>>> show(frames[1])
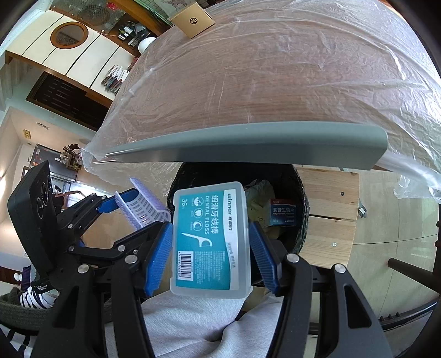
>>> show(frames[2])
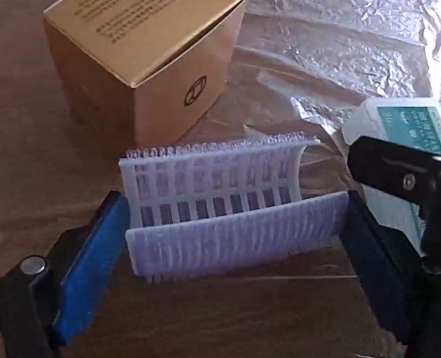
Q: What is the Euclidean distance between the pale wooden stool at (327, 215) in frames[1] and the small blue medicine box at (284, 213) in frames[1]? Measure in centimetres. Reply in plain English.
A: Roughly 17.9 cm in a straight line.
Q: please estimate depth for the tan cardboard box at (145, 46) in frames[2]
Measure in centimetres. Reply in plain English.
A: Depth: 9.0 cm.
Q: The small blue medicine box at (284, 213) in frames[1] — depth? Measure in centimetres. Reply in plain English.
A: Looks like 25.3 cm.
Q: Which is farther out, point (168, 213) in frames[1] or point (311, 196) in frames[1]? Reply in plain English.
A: It's point (311, 196) in frames[1].
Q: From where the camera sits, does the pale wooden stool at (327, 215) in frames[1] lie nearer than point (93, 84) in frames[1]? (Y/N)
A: Y
